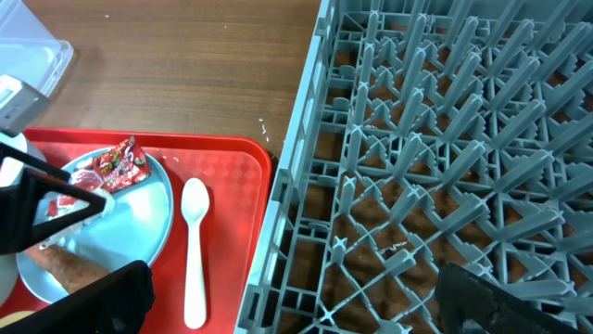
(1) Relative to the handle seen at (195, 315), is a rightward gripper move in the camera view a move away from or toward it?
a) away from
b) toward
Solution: a) away from
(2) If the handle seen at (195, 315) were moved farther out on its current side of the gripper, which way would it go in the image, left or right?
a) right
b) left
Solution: b) left
